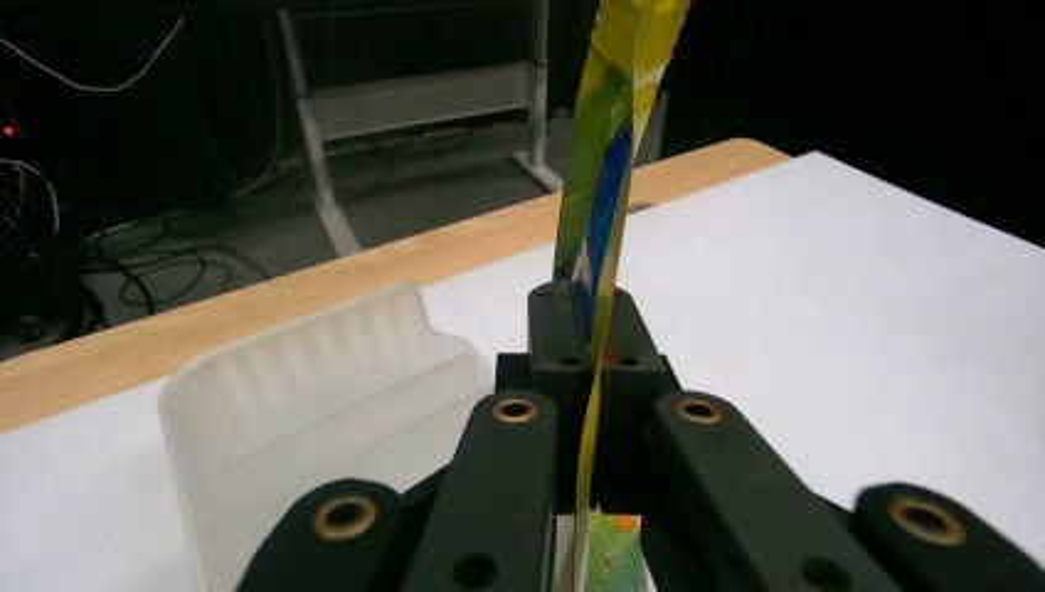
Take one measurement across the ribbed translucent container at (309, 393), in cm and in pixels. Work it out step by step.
Actual span ≈ 15.1 cm
Edge pixels: (178, 495), (456, 335)
Span in pixels = √((456 − 178)² + (495 − 335)²) = 321 px
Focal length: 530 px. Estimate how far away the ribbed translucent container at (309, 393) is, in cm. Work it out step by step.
Distance = focal length × actual span ÷ span in pixels = 530 × 15.1 ÷ 321 = 24.9 cm
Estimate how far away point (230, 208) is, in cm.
171.8
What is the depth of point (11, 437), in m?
0.31
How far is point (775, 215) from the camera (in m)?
0.51
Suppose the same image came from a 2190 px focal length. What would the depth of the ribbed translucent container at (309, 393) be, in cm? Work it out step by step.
Distance = focal length × actual span ÷ span in pixels = 2190 × 15.1 ÷ 321 = 103.0 cm
